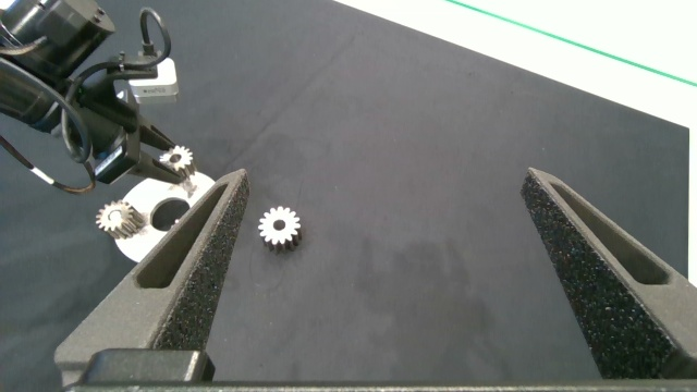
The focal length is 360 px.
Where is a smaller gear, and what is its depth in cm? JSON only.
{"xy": [279, 228], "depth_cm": 44.6}
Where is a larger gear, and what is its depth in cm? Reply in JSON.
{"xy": [178, 158], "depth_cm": 43.8}
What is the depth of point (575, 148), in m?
0.56
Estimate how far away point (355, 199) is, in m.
0.49
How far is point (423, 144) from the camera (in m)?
0.55
